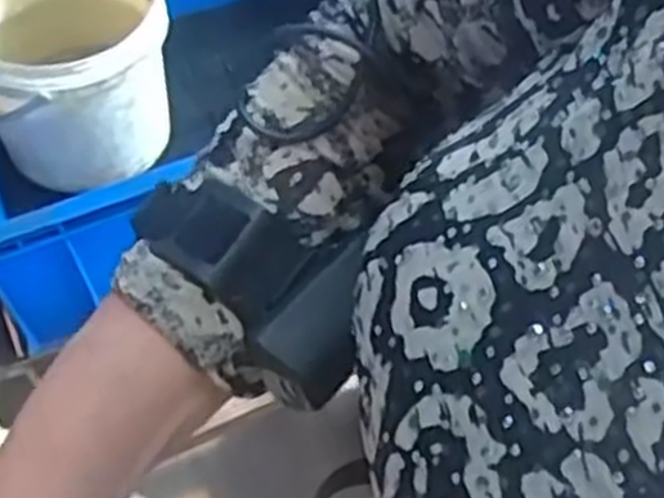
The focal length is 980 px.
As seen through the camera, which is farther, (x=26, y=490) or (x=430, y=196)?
(x=26, y=490)

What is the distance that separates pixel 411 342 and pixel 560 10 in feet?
0.379

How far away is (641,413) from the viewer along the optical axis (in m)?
0.201

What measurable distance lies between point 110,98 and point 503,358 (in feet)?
1.976

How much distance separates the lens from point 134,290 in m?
0.347

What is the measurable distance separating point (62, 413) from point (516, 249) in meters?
0.167

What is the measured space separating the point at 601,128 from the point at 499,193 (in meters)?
0.033

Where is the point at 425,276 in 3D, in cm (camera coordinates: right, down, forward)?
(2.4, 0.7, 25.4)

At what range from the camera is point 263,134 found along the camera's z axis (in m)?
0.363

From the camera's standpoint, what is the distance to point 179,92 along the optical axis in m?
0.938

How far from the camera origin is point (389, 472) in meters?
0.246

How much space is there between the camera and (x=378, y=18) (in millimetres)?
366

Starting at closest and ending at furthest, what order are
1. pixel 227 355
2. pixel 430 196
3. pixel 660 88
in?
pixel 660 88
pixel 430 196
pixel 227 355

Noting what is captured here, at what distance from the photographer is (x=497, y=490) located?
8.60 inches

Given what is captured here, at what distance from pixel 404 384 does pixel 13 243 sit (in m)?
0.476

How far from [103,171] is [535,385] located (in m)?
0.663

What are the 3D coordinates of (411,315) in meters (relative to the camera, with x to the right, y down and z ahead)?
(0.020, 0.017, 0.253)

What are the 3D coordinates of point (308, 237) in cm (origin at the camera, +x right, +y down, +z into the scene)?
(-0.9, -0.4, 36.8)

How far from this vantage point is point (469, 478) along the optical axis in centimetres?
22.5

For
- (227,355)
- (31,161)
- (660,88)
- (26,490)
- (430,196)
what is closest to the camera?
(660,88)

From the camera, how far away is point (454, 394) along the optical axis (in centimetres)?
23.4

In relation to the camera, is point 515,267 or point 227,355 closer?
point 515,267

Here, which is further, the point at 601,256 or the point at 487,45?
the point at 487,45
